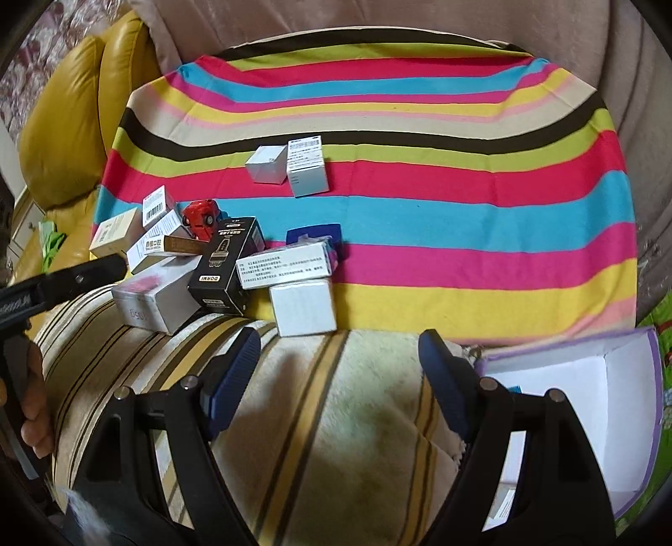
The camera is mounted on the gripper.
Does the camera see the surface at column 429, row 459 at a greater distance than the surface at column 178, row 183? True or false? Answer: False.
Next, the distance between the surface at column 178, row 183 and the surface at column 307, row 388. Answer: Somewhere around 38.9 cm.
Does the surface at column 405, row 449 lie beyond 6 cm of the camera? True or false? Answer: True.
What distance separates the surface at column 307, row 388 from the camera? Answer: Maybe 12.7 cm.
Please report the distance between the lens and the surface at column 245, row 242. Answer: About 20.8 cm from the camera.
